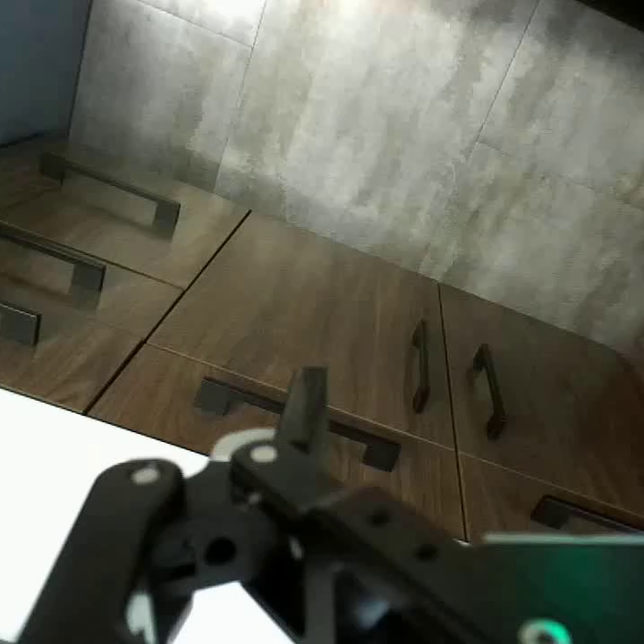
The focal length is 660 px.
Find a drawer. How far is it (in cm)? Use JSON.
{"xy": [295, 302], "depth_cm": 99.6}
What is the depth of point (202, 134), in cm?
129.6
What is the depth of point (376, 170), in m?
1.310
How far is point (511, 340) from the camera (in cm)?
117.4
